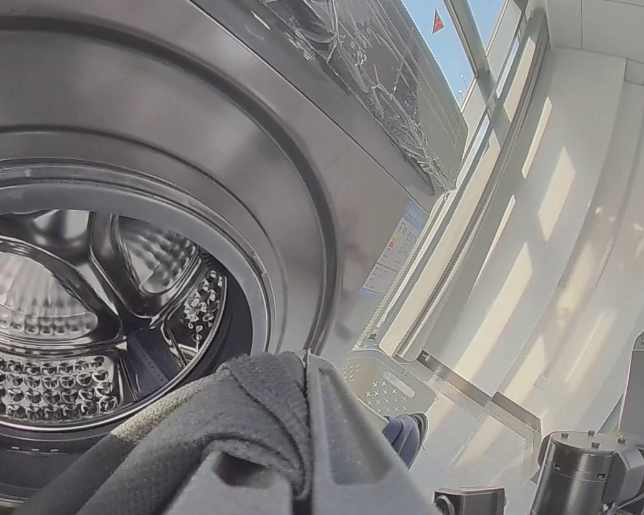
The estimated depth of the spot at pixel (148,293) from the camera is 52 centimeters.
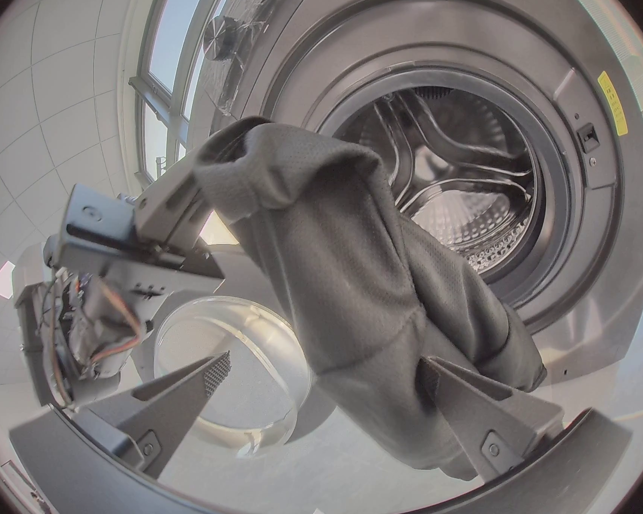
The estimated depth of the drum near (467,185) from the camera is 37 centimeters.
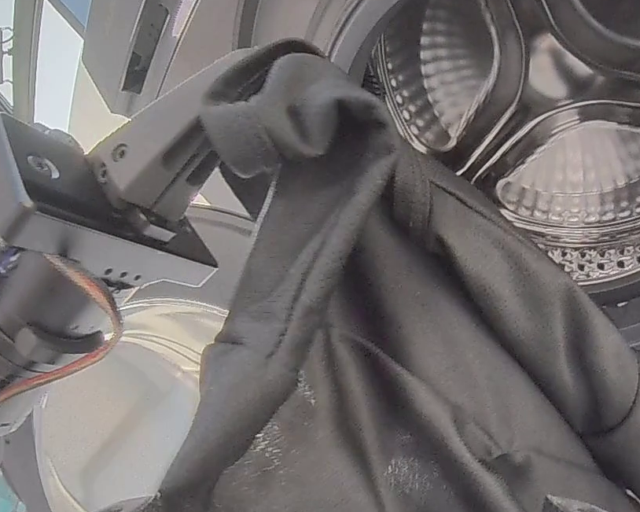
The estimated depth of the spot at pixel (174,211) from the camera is 15 centimeters.
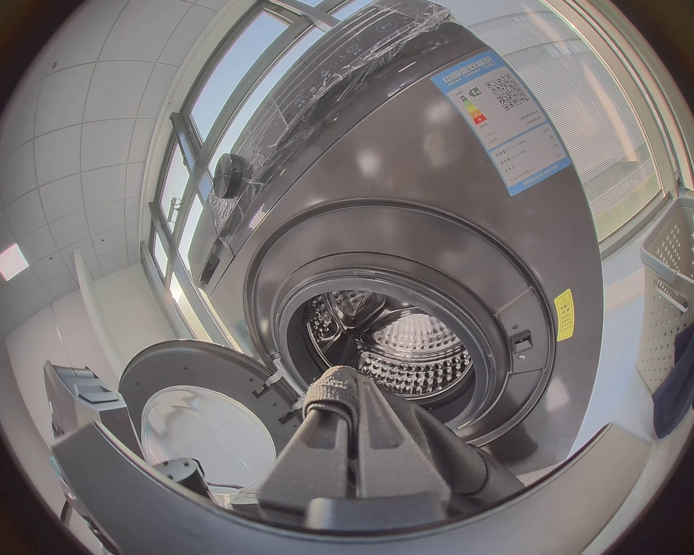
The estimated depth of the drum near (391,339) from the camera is 55 centimeters.
